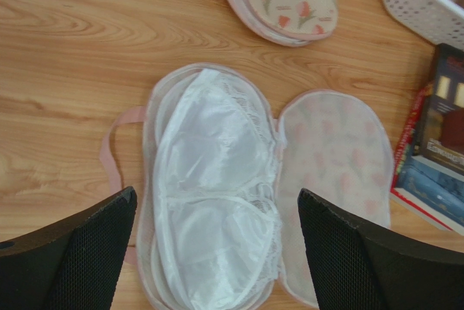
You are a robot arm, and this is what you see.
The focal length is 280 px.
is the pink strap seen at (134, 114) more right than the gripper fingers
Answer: No.
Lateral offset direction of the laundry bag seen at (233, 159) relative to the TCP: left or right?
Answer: Right.
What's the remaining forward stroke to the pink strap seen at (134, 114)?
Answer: 19.1 cm.
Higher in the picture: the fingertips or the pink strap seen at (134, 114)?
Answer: The pink strap seen at (134, 114).
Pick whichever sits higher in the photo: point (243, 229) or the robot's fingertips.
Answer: The robot's fingertips.
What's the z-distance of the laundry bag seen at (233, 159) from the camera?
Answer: 35.2 cm.
